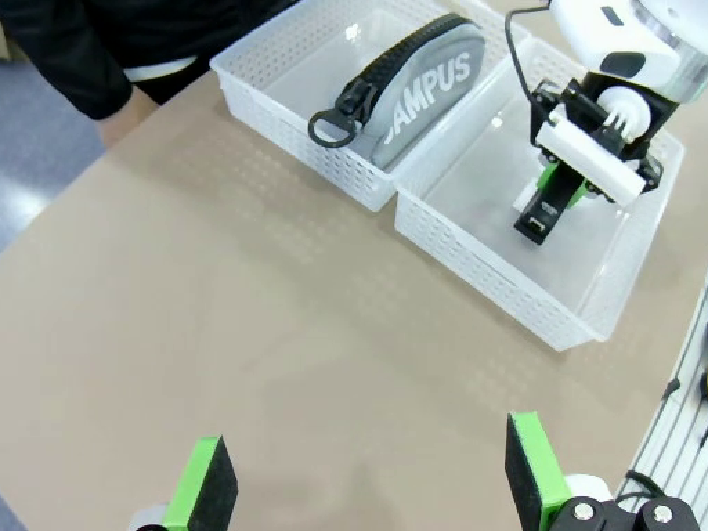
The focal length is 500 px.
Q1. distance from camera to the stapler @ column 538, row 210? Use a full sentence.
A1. The stapler @ column 538, row 210 sits 43.8 cm from the camera.

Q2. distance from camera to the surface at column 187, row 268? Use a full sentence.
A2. The surface at column 187, row 268 sits 43.2 cm from the camera.

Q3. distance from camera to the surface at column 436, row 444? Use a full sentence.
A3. The surface at column 436, row 444 sits 38.8 cm from the camera.

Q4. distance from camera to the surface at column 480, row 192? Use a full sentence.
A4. The surface at column 480, row 192 sits 49.5 cm from the camera.

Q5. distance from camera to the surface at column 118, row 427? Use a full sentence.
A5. The surface at column 118, row 427 sits 36.5 cm from the camera.

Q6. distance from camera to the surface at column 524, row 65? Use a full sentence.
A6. The surface at column 524, row 65 sits 52.4 cm from the camera.

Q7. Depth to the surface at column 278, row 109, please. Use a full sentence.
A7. The surface at column 278, row 109 has a depth from the camera of 42.5 cm.

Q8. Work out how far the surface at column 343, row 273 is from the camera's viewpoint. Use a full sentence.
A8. From where the picture was taken, the surface at column 343, row 273 is about 44.5 cm away.

